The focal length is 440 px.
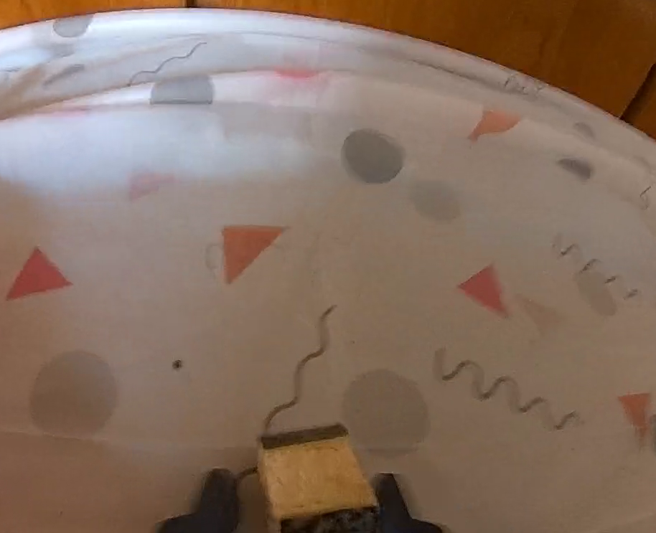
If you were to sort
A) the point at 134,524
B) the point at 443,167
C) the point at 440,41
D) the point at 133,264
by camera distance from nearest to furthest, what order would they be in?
the point at 134,524 → the point at 133,264 → the point at 443,167 → the point at 440,41

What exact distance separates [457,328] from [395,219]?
0.058 metres

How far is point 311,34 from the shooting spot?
277 mm

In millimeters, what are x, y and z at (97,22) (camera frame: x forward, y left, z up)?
(250, 155, 186)

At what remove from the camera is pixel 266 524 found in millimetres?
106

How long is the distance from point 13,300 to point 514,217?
0.764 feet

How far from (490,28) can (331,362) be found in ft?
0.978

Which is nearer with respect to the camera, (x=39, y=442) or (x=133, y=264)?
(x=39, y=442)

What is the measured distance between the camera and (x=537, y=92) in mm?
317

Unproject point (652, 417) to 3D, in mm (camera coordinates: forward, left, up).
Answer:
(161, -158, -60)

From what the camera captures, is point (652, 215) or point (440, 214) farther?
point (652, 215)

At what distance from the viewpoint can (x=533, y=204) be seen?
0.747 feet

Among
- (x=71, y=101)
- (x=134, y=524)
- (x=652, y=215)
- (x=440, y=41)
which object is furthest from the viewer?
(x=440, y=41)

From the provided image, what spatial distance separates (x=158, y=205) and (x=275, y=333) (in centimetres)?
7.7

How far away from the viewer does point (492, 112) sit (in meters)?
0.221

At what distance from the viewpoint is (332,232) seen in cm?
18.4

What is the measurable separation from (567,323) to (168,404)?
17.3 cm

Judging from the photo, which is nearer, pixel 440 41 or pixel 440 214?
pixel 440 214

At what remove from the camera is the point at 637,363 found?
7.11 inches

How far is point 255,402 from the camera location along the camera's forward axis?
0.131m

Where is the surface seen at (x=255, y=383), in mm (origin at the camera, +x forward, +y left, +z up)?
(135, 23, -37)

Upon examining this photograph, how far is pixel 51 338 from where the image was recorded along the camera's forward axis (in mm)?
128

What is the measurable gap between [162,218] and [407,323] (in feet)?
0.346
